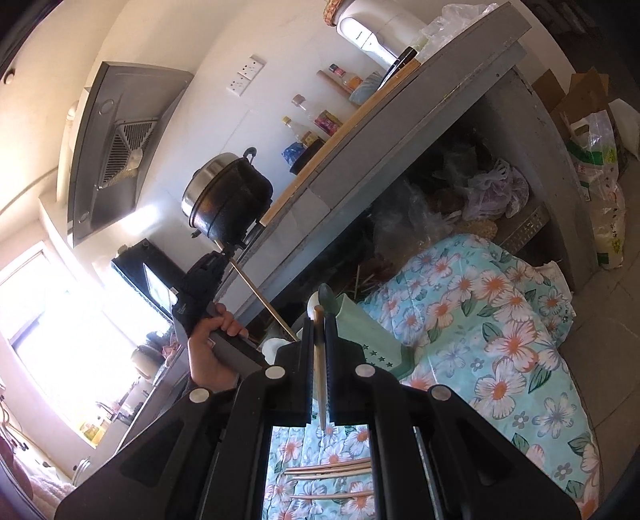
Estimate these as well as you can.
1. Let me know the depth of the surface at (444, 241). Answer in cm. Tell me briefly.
Roughly 46.9 centimetres from the viewpoint.
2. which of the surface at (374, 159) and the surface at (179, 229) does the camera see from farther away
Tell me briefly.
It would be the surface at (179, 229).
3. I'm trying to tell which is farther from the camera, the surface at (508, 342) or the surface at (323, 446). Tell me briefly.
That would be the surface at (323, 446).
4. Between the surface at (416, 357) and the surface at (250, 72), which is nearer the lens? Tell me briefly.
Closer: the surface at (416, 357)
